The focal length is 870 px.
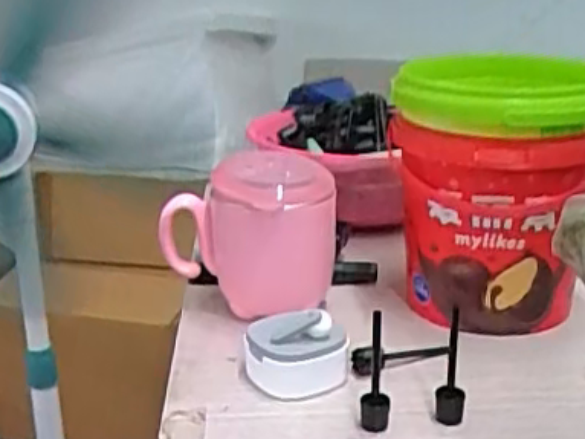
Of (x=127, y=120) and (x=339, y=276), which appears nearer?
(x=339, y=276)

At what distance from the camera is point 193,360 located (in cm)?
51.9

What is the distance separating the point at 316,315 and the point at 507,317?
13.4 centimetres

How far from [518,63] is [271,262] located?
0.21 m

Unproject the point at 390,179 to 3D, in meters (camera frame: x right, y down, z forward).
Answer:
(0.075, -0.031, 0.668)

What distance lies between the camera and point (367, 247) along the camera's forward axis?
0.70 m

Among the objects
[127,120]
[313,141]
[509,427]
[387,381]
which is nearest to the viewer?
[509,427]

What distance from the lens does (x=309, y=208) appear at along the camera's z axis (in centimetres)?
51.7

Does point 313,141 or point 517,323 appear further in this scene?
point 313,141

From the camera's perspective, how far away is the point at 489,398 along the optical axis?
0.47 m

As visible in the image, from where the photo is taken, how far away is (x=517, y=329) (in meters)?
0.54

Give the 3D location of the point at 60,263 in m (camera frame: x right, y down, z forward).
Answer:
(-0.453, 0.086, 1.695)

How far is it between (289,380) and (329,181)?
135 millimetres

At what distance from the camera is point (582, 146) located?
19.65 inches

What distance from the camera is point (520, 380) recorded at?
48.1cm

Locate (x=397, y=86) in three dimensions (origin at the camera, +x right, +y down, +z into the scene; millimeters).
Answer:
(61, -77, 505)

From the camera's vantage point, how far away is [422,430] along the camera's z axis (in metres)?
0.44

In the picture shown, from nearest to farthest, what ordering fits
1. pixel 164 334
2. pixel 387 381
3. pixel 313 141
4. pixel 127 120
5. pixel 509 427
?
pixel 509 427, pixel 387 381, pixel 313 141, pixel 164 334, pixel 127 120

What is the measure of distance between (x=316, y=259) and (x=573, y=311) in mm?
166

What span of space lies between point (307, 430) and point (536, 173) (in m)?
0.19

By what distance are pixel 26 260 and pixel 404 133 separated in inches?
27.32

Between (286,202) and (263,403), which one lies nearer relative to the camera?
(263,403)

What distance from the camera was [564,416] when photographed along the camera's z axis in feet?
1.48
